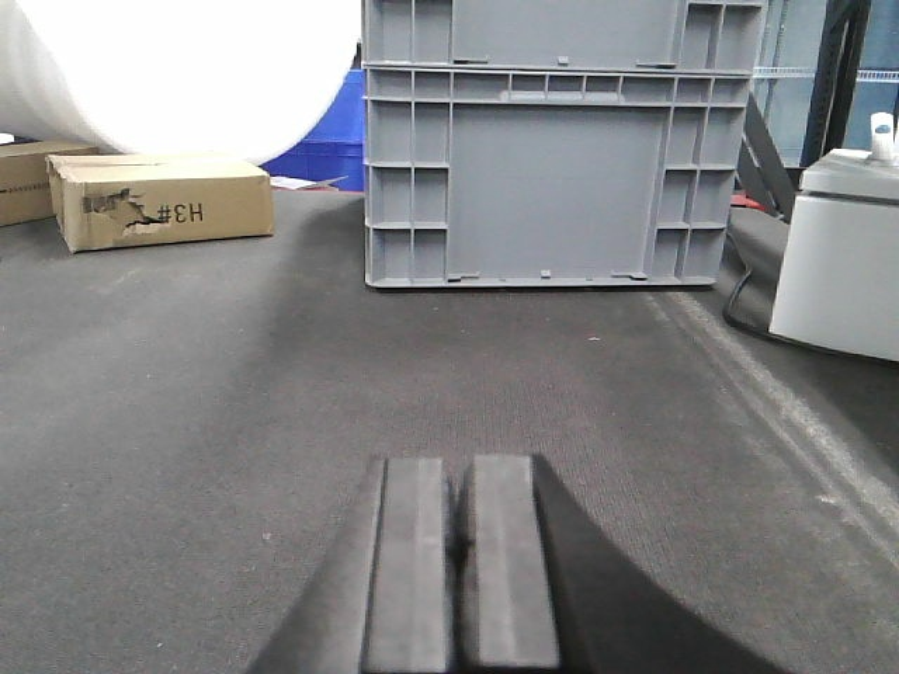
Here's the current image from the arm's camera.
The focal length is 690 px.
the large grey plastic crate located at (555, 141) - width - 21.9 cm
length estimate for the large grey plastic crate located at (555, 141) - 38.8 cm
farther target (the white container located at (843, 253), the large grey plastic crate located at (555, 141)) - The large grey plastic crate
the white container located at (843, 253) → the large grey plastic crate located at (555, 141) length - 28.8 cm
